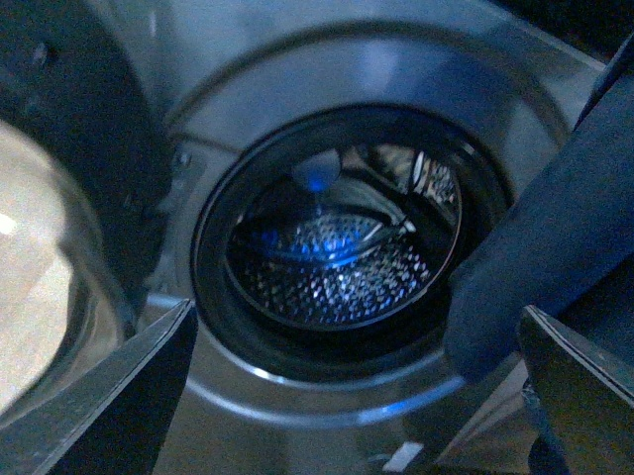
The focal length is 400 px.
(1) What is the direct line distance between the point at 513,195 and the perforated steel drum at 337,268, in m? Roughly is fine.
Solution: 0.49 metres
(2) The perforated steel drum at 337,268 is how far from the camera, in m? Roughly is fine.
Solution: 0.88 metres
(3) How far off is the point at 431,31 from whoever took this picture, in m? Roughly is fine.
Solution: 0.30 metres
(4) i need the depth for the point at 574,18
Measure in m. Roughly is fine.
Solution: 0.32 metres
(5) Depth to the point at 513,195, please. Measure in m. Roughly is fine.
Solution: 0.43 metres
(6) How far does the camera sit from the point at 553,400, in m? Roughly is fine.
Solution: 0.09 metres
